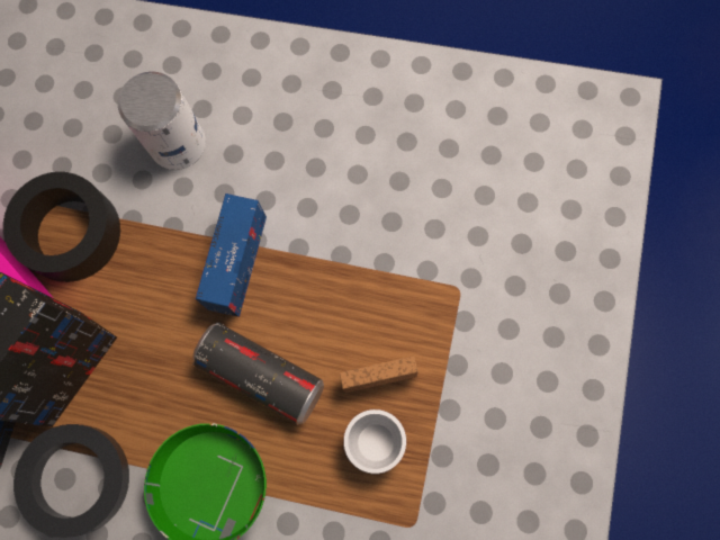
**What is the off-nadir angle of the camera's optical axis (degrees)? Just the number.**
14

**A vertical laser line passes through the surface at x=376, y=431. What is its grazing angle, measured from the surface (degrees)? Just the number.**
89

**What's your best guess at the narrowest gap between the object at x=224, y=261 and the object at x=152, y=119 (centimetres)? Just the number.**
7.5

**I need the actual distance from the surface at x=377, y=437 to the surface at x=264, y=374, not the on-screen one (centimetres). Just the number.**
13.8

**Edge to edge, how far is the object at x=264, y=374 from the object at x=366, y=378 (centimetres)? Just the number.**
1.9

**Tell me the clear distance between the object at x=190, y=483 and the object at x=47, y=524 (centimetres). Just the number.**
2.9

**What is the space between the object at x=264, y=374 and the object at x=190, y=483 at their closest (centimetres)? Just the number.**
3.6

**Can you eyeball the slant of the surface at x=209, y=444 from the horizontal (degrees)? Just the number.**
0

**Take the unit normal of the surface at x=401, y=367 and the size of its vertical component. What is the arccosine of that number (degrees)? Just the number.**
0

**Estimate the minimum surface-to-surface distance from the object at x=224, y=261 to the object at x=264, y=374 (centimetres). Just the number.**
1.5

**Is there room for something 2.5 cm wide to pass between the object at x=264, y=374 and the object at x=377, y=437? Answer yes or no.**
yes

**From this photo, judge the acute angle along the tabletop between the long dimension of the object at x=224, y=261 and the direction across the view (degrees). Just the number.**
77

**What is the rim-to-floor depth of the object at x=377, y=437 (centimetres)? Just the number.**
4.7

